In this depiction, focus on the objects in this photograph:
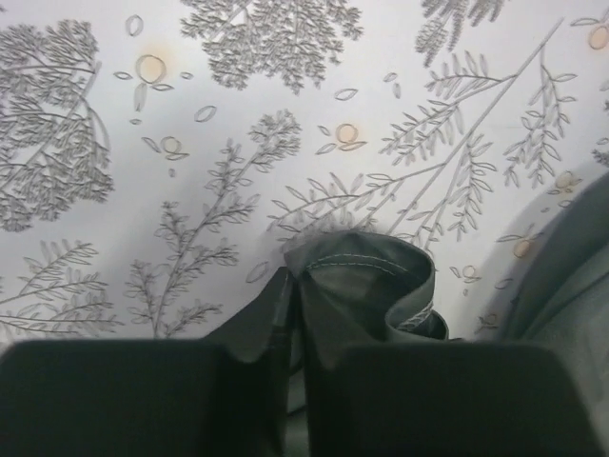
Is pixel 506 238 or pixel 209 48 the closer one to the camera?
pixel 209 48

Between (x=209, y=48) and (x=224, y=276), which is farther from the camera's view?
(x=224, y=276)

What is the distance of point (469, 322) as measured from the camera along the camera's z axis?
0.171m

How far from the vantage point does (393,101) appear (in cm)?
14.0

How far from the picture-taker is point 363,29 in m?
0.132

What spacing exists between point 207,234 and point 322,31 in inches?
3.31

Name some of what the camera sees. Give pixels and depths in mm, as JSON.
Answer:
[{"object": "dark grey t-shirt", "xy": [369, 274], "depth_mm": 152}]

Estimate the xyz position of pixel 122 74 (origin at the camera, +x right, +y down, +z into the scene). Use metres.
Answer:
(-0.059, -0.053, 0.124)

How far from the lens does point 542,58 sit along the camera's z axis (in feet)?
0.472

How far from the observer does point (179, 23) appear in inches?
4.83

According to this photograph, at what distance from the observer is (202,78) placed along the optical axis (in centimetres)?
12.8

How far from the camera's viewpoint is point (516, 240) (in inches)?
6.44

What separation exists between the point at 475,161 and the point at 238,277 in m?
0.107

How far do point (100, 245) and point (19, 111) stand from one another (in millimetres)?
51

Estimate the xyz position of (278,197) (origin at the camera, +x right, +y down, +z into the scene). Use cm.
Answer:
(-0.7, -1.3, 14.3)

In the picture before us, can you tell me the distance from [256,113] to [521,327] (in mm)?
148

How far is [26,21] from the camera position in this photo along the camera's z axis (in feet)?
0.383
